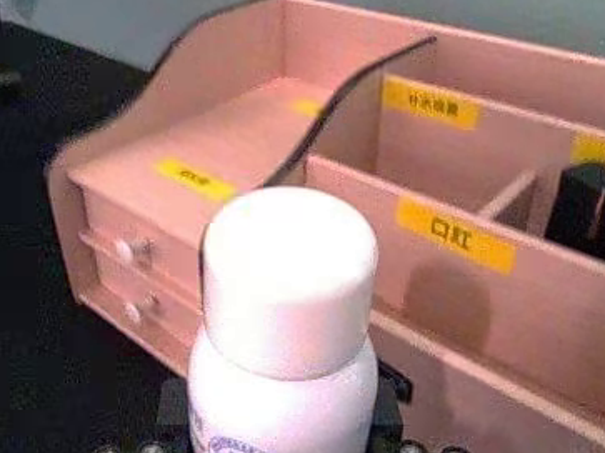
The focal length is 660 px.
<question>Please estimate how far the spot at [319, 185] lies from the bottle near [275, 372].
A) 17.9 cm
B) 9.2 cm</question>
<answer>A)</answer>
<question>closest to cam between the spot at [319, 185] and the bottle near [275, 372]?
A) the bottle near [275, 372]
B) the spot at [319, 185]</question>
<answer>A)</answer>
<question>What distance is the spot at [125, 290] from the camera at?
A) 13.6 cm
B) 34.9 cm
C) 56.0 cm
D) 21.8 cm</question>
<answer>B)</answer>
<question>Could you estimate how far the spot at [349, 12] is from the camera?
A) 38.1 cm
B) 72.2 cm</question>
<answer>A)</answer>
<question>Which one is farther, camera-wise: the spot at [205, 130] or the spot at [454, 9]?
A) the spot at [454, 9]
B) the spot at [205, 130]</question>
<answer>A)</answer>
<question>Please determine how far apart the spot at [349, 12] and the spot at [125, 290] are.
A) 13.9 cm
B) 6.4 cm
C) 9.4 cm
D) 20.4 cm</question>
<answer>D)</answer>
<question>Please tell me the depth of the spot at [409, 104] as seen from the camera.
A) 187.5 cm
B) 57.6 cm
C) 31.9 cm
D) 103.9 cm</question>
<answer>C)</answer>
